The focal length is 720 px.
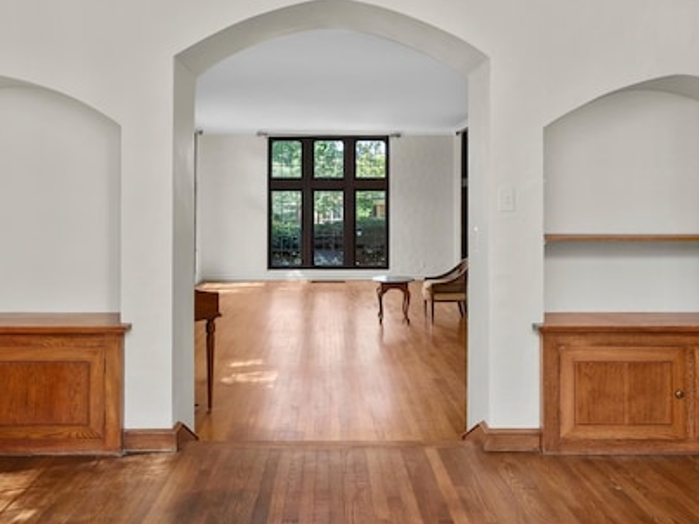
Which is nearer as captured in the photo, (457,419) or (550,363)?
(550,363)

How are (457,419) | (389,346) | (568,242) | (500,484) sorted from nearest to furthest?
(500,484) → (568,242) → (457,419) → (389,346)

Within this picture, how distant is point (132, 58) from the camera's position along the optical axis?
12.4ft

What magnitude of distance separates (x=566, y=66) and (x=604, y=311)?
57.6 inches

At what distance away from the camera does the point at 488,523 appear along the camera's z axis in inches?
120

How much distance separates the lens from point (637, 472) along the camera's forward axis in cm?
364

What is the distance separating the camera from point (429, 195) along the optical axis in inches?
578

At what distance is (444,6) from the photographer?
3.85 meters

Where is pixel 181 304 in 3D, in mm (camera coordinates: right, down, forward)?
(-958, 240, 4076)

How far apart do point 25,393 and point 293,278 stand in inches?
427

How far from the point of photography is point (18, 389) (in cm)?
373

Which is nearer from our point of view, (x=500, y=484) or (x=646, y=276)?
(x=500, y=484)

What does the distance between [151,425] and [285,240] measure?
10.9 meters

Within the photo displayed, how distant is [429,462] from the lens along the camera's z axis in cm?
374

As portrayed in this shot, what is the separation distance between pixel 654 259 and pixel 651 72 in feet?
3.71

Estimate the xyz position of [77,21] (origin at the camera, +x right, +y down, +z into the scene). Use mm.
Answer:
(-1466, -1292, 3748)

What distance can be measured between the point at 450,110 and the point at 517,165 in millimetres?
7563

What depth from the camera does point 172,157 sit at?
12.5 ft

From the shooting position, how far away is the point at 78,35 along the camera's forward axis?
3.75 meters

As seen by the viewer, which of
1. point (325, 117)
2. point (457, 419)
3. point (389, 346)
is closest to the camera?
point (457, 419)

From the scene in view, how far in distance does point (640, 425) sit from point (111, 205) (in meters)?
3.17

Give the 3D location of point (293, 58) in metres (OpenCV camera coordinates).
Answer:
(-0.58, -2.12, 7.35)
